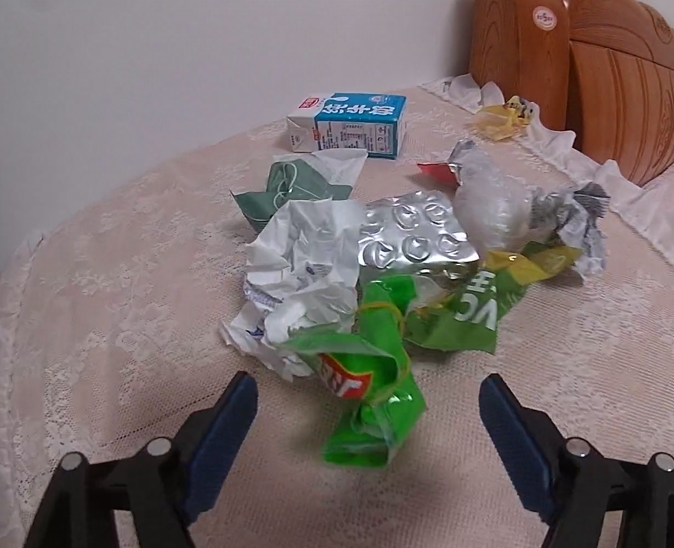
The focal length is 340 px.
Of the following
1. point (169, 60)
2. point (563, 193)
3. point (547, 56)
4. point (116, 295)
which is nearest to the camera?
point (563, 193)

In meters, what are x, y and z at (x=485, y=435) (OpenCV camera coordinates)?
(0.071, 0.078, 0.139)

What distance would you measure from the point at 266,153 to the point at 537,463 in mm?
337

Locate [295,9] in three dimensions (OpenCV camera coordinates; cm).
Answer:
(-5.4, -29.8, 29.2)

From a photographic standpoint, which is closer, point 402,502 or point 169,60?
point 402,502

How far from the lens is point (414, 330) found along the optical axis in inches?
6.28

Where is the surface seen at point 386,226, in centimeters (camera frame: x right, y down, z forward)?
(2.9, -2.7, 19.3)

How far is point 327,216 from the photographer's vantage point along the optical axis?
18.2 cm

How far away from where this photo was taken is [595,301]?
6.89 inches

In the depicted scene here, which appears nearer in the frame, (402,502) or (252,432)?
(402,502)

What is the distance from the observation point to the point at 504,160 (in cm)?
28.9

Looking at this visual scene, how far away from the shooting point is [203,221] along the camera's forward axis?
0.27 m

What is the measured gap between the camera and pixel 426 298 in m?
0.17

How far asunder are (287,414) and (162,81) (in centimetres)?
34.8

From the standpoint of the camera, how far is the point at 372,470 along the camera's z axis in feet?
0.45

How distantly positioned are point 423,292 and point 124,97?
357 mm

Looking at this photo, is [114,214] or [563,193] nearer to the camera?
[563,193]

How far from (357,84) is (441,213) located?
289 millimetres

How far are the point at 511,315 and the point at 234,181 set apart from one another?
0.26m

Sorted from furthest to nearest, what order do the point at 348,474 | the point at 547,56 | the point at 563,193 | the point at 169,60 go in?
the point at 547,56 → the point at 169,60 → the point at 563,193 → the point at 348,474

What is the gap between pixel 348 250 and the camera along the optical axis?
0.18m

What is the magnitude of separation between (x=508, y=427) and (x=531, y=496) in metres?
0.02

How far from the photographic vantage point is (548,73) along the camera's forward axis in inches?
13.57
